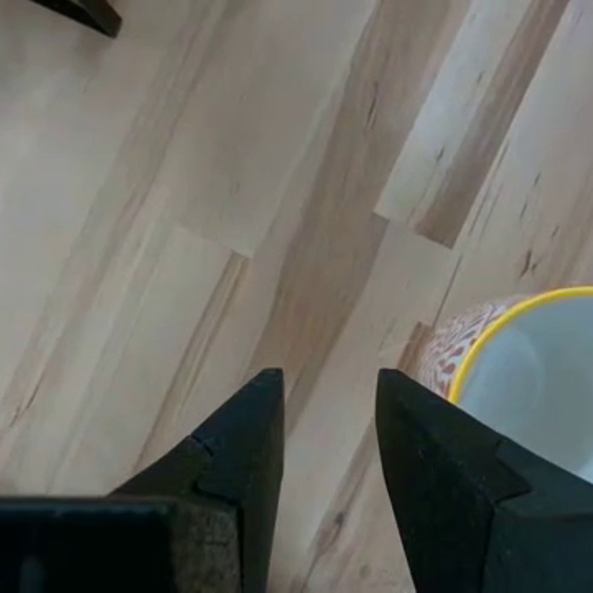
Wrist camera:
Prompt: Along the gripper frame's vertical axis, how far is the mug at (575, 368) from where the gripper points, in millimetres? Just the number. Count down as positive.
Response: 65

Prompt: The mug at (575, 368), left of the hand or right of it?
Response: right

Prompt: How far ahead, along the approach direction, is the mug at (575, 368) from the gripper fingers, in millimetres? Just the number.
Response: 139

